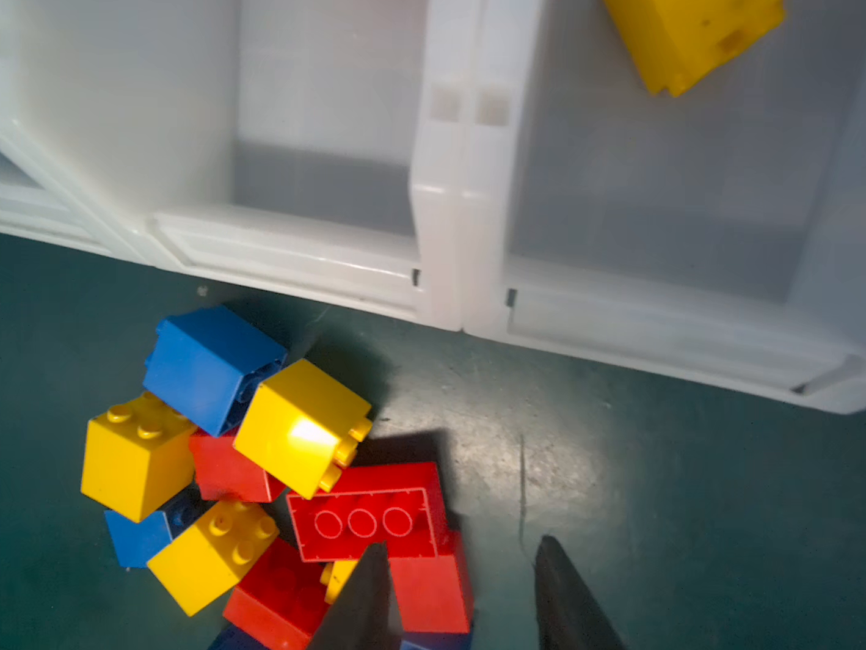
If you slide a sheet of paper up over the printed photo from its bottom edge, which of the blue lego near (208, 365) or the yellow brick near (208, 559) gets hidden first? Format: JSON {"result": "the yellow brick"}
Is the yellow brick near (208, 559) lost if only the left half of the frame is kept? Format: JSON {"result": "no"}
